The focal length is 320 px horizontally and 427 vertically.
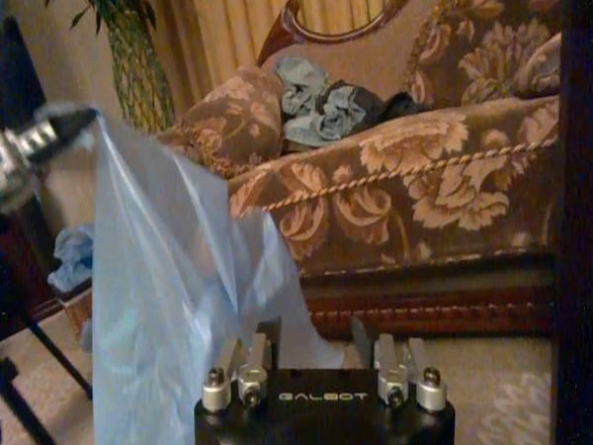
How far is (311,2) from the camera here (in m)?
2.13

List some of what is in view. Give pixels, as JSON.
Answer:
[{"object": "garbage bag", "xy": [169, 279]}]

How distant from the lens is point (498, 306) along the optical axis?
796 millimetres

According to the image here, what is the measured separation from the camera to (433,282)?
0.84 m

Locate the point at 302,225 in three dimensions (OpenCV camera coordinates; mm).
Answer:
(17, 7, 822)

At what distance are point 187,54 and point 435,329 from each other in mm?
2301

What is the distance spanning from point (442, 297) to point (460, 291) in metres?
0.04

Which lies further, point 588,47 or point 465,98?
point 465,98

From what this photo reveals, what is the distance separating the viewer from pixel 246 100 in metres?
1.15

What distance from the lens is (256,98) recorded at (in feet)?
3.92

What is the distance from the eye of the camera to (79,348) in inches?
54.69

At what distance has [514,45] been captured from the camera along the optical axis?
1091mm

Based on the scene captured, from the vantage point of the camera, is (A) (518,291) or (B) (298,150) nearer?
(A) (518,291)

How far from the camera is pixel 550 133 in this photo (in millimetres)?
628

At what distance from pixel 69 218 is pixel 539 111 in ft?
7.92

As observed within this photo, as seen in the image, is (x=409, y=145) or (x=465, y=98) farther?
(x=465, y=98)

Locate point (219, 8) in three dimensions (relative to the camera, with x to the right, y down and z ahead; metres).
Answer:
(-0.550, -1.154, 2.311)

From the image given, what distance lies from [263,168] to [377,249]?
0.40 m
